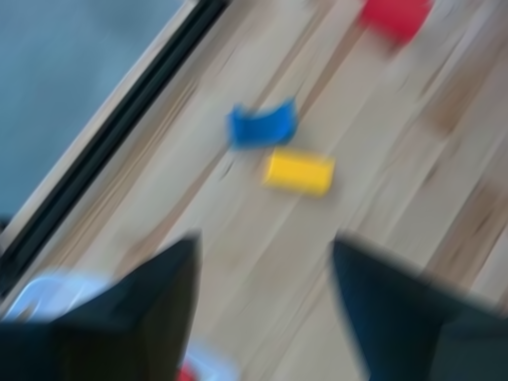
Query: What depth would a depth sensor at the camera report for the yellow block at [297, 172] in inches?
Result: Approximately 13.2 inches.
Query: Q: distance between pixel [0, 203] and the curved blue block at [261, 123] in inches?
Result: Roughly 51.4 inches.
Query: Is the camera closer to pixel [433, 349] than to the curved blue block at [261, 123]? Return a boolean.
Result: true
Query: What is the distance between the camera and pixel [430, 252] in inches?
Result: Close to 13.3 inches.
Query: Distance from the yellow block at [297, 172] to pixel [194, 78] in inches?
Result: Just about 6.0 inches.
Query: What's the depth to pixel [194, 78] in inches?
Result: About 14.5 inches from the camera.
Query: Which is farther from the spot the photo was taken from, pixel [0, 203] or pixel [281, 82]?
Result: Farther: pixel [0, 203]
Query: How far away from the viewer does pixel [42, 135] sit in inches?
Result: That's 50.3 inches.
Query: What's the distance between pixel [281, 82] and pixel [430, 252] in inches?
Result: Estimated: 8.9 inches.
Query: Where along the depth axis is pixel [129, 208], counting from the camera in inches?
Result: It's about 13.5 inches away.
